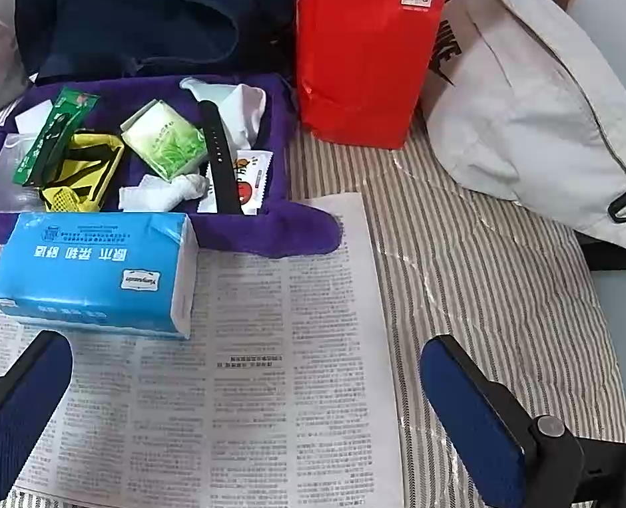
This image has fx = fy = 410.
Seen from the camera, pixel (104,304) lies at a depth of 248 mm.
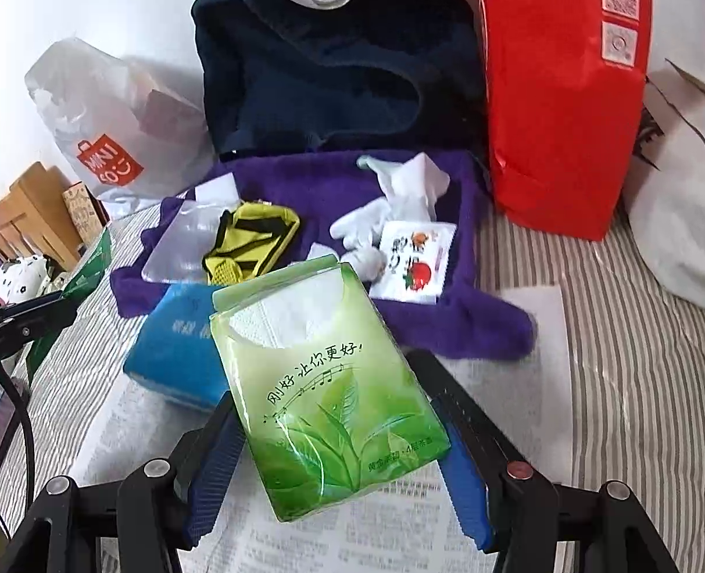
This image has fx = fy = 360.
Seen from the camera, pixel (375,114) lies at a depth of 390 mm.
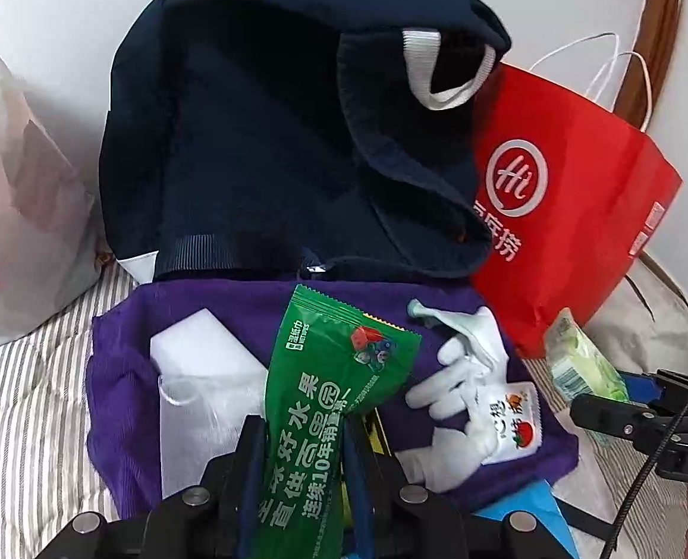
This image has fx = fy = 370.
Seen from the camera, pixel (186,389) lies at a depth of 192 mm.
